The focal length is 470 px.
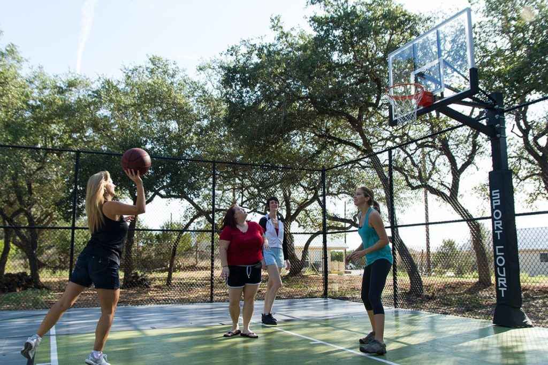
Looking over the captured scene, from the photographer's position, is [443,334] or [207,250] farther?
[207,250]

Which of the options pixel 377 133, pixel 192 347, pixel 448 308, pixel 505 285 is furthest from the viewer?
pixel 377 133

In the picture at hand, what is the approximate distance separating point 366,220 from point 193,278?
13694 millimetres

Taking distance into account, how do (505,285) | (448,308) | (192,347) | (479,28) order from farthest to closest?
(479,28), (448,308), (505,285), (192,347)

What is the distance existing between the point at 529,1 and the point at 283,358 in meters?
11.7

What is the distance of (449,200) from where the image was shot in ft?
46.7

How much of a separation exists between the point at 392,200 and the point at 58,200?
12545 millimetres

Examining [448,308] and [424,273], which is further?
[424,273]

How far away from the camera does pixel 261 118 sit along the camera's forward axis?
13.7m

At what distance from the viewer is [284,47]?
14461 mm

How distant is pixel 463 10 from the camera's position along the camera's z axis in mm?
7418

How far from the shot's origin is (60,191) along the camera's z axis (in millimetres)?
16672

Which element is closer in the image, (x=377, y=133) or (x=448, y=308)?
(x=448, y=308)

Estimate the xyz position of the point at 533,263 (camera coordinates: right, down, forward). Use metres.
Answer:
(6.68, 2.10, 12.20)

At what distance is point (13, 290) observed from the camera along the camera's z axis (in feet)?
49.4

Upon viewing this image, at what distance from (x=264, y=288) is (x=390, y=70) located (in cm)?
824

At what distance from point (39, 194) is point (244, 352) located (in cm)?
1405

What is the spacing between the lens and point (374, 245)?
4.75 m

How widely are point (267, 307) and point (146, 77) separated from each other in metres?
15.7

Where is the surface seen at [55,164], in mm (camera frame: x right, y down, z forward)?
(-7484, -624, 16234)

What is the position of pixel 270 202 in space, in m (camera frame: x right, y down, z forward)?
(-0.05, 0.29, 6.76)

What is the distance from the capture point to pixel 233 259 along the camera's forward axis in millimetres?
5676

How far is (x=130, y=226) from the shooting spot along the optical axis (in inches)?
578
